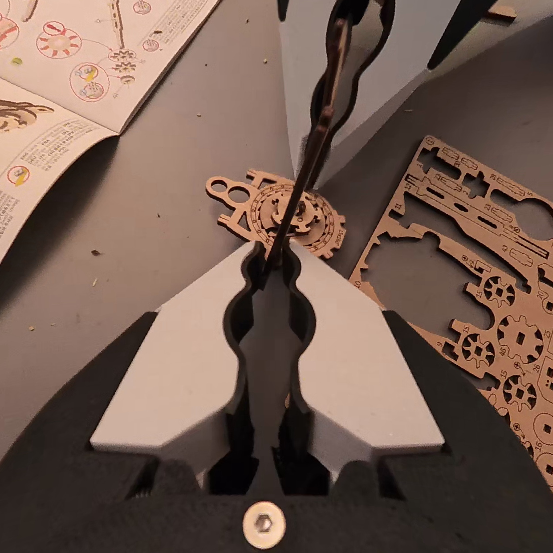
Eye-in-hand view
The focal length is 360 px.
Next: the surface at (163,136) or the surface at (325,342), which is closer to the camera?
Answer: The surface at (325,342)
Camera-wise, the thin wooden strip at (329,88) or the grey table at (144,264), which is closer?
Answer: The thin wooden strip
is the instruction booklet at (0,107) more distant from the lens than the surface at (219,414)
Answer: Yep
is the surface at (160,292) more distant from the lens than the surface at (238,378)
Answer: Yep
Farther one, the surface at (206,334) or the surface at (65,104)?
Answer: The surface at (65,104)
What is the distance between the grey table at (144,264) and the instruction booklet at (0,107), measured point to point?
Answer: 9.8 cm
